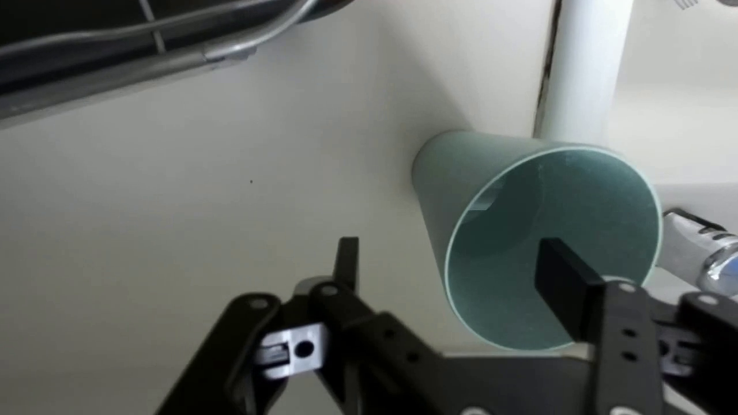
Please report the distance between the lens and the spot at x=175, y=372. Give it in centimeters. 30.3 cm
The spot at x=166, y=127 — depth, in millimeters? 247 mm
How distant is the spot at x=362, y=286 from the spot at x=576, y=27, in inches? 8.3 in
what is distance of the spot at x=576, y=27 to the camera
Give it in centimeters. 24.9 cm
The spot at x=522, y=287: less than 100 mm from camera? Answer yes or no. No
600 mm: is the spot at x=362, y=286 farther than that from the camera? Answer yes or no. No
